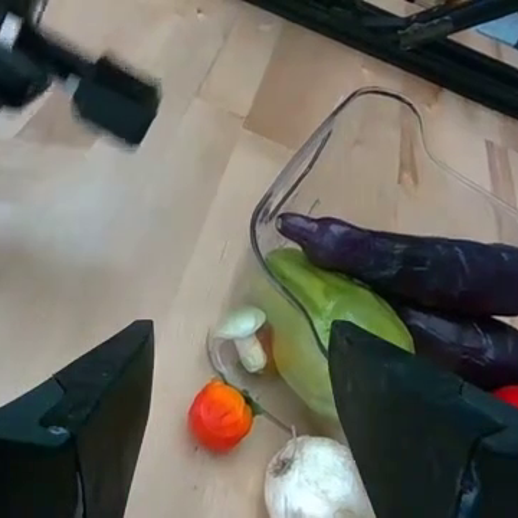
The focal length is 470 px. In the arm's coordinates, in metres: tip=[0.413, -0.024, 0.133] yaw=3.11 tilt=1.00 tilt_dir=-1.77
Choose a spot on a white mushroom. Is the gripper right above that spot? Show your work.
White mushroom: pixel (241, 331)
Going straight down, the gripper lands at: (144, 475)
Gap right in the picture ≈ 0.042 m
Gap up in the picture ≈ 0.067 m
Picture right, in the arm's axes = (cos(yaw), sin(yaw)) = (cos(3.11), sin(3.11)) = (-1.000, 0.032)
Picture up, in the arm's axes = (-sin(yaw), cos(yaw)) = (-0.032, -1.000)
Move = gap right × picture right + gap up × picture up = 0.042 × (-1.000, 0.032) + 0.067 × (-0.032, -1.000) = (-0.044, -0.066) m
Goal = tip + move = (0.413, -0.024) + (-0.044, -0.066) = (0.369, -0.090) m
Length of the move = √((-0.044)² + (-0.066)²) = 0.079 m
Lined up (within 0.02 m)? 0.079 ≥ 0.02, so no
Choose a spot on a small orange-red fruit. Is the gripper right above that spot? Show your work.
Small orange-red fruit: pixel (220, 412)
Going straight down, the gripper lands at: (144, 475)
Gap right in the picture ≈ 0.029 m
Gap up in the picture ≈ 0.023 m
Picture right, in the arm's axes = (cos(yaw), sin(yaw)) = (cos(3.11), sin(3.11)) = (-1.000, 0.032)
Picture up, in the arm's axes = (-sin(yaw), cos(yaw)) = (-0.032, -1.000)
Move = gap right × picture right + gap up × picture up = 0.029 × (-1.000, 0.032) + 0.023 × (-0.032, -1.000) = (-0.030, -0.022) m
Goal = tip + move = (0.413, -0.024) + (-0.030, -0.022) = (0.383, -0.046) m
Length of the move = √((-0.030)² + (-0.022)²) = 0.037 m
Lined up (within 0.02 m)? 0.037 ≥ 0.02, so no
